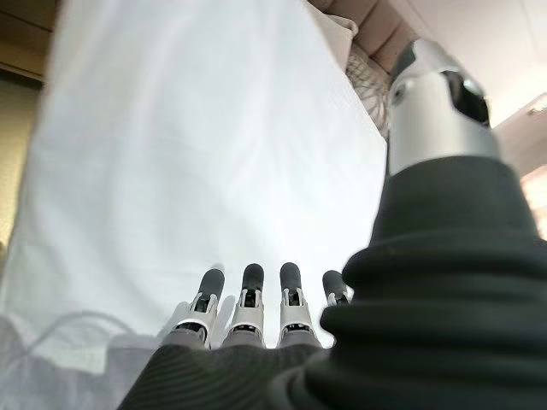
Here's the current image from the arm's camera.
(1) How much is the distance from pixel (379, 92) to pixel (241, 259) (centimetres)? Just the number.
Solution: 135.4
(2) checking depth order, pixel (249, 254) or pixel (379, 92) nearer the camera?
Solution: pixel (249, 254)
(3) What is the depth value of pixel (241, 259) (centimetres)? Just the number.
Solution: 34.6
